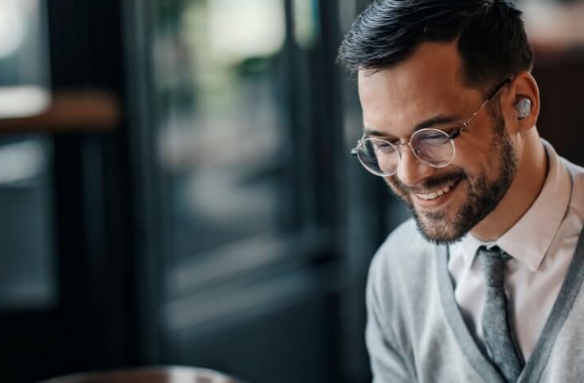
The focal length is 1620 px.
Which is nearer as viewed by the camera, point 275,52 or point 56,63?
point 56,63

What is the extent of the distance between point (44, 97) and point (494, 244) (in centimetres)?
223

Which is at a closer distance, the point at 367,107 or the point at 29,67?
the point at 367,107

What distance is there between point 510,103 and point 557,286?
0.65 feet

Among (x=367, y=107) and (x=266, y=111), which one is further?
(x=266, y=111)

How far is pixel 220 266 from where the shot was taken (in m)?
4.41

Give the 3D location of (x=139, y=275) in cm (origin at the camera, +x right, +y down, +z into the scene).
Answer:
(-36, 20, 392)

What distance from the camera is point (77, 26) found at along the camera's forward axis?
154 inches

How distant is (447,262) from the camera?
1793 millimetres

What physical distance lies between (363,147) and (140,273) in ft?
7.55

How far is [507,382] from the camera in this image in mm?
1711

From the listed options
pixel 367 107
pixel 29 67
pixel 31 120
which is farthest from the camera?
pixel 29 67

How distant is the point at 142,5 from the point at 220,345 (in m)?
0.93

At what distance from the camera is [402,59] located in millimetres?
1610

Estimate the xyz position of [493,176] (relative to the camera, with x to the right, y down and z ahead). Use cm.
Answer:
(21, -2, 165)

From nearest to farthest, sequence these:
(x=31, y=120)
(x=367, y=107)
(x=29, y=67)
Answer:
(x=367, y=107), (x=31, y=120), (x=29, y=67)

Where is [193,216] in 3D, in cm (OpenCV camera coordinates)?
(-26, 7, 435)

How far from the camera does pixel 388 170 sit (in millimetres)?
1658

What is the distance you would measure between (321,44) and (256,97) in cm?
43

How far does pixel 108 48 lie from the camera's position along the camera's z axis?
390cm

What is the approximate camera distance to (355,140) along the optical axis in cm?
508

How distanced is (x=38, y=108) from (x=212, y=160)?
0.94m

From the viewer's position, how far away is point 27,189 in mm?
4234
